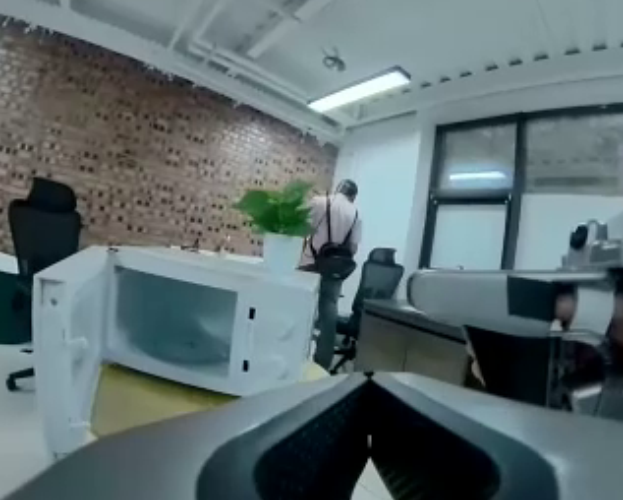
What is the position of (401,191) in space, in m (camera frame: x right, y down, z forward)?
(0.952, -0.624, 3.017)

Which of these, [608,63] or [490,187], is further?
[490,187]

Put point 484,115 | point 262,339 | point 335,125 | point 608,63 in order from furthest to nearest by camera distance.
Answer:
point 335,125 > point 484,115 > point 608,63 > point 262,339

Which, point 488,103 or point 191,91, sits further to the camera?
point 191,91

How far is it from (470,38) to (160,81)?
2.866 meters

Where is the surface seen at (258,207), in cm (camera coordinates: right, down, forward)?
(-10.7, -8.4, 59.9)

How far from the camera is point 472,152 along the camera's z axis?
8.720 feet

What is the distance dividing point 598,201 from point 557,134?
0.741m

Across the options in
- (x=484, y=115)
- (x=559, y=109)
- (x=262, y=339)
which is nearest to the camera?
(x=262, y=339)

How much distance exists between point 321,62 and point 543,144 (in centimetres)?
233.9

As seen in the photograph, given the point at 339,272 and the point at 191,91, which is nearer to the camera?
the point at 339,272

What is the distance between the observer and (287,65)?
2.886 m

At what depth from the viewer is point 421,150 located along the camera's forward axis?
2.887 metres

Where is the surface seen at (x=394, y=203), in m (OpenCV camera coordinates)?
(0.883, -0.504, 3.092)

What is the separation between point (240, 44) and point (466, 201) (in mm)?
2825

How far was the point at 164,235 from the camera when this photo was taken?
110.75 inches

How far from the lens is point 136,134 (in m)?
2.556

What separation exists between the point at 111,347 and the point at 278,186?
119.98 inches

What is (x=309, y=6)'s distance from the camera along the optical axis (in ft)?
5.894

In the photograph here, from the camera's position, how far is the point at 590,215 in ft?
5.792

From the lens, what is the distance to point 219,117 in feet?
9.818

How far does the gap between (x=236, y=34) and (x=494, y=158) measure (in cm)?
281.8

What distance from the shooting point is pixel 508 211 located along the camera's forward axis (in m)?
2.288
